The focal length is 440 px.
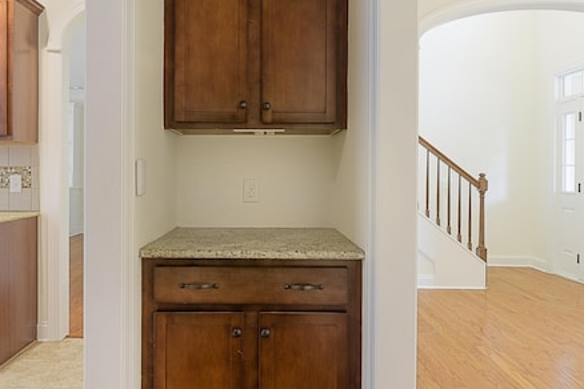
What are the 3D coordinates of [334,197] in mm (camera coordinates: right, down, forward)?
(217, 15, 2400)

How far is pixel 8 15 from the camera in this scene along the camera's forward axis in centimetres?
273

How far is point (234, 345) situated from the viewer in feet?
5.87

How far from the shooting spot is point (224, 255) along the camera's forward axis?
5.82ft

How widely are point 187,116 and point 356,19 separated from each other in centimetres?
86

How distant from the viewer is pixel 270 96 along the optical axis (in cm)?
203

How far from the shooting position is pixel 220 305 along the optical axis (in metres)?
1.79

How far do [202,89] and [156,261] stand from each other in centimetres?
81

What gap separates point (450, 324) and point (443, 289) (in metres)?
1.17

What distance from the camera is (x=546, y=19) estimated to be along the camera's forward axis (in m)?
6.00

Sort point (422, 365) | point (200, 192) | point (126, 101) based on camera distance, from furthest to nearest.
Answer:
point (422, 365) > point (200, 192) > point (126, 101)

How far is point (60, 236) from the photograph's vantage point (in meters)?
3.16

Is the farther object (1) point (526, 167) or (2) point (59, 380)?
(1) point (526, 167)

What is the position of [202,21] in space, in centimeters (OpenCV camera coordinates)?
(-42, -80, 199)

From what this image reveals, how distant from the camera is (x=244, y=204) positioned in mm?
2398

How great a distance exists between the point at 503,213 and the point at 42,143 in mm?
5680

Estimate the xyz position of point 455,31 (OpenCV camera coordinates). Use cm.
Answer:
(218, -221, 610)

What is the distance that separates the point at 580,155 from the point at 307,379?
5132mm

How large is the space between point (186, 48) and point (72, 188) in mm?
7052

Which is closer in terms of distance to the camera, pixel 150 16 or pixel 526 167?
pixel 150 16

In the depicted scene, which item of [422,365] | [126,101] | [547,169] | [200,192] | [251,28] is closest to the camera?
[126,101]

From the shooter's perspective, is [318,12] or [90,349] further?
[318,12]

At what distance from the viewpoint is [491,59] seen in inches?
242
